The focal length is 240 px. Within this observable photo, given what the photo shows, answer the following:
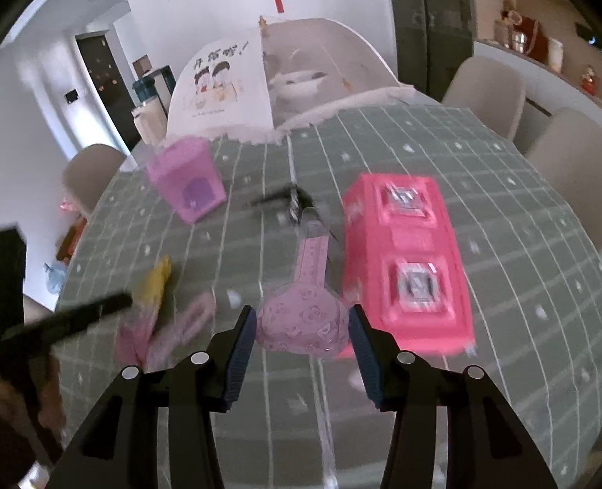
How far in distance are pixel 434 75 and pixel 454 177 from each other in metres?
1.419

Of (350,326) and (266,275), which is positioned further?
(266,275)

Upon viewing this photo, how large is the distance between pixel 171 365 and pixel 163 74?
863mm

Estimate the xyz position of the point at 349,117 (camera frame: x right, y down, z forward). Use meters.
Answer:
(0.094, -0.248, 0.422)

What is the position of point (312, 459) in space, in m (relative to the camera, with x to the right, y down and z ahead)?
(0.008, 0.155, 0.125)

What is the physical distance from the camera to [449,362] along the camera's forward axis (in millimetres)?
150

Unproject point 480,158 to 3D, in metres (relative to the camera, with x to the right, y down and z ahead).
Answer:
(0.284, -0.139, 0.292)

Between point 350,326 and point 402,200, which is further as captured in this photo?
point 402,200

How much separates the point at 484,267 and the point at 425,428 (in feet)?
0.696

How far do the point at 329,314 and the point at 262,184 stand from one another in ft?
0.815

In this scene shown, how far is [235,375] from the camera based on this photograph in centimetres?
7.6

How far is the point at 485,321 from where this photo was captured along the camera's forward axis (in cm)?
16.0

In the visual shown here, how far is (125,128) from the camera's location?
7.971ft

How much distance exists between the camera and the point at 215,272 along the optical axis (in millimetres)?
246

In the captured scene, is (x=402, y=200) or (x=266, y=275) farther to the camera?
(x=266, y=275)

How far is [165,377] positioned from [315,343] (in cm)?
6.9

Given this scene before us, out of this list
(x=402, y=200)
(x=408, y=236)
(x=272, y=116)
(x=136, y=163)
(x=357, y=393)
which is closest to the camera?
(x=357, y=393)

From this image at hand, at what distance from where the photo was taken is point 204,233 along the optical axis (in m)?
0.288

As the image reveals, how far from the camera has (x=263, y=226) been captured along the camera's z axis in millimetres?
274

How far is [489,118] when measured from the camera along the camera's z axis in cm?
62.6

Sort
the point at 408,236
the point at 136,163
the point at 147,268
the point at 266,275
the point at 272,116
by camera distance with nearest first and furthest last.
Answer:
the point at 408,236, the point at 266,275, the point at 147,268, the point at 272,116, the point at 136,163

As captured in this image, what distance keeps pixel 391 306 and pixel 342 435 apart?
0.102 metres

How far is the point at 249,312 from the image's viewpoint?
109 millimetres
